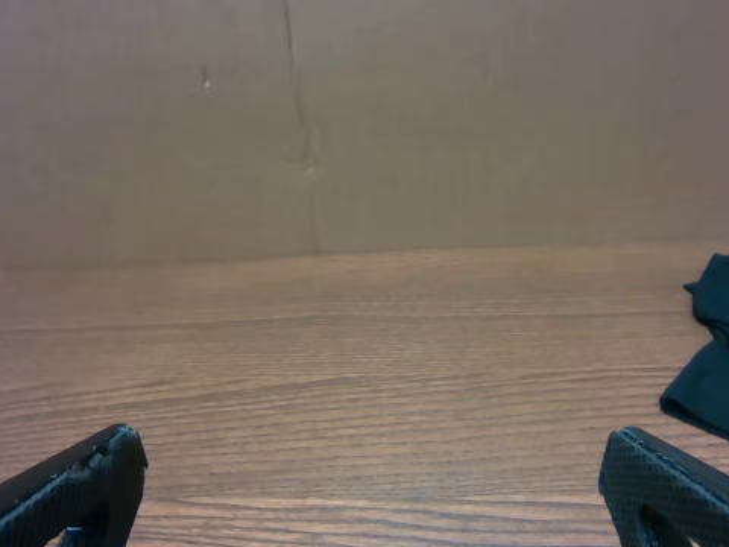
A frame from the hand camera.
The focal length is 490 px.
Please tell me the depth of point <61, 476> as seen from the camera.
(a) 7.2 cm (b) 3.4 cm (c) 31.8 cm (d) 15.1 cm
a
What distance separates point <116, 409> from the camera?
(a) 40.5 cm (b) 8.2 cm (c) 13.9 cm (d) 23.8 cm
a
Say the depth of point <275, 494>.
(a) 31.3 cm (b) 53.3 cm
a
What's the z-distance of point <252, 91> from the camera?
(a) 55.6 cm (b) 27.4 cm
a
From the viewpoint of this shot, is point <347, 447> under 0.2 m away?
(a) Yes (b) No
b
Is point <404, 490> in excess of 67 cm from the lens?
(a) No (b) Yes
a
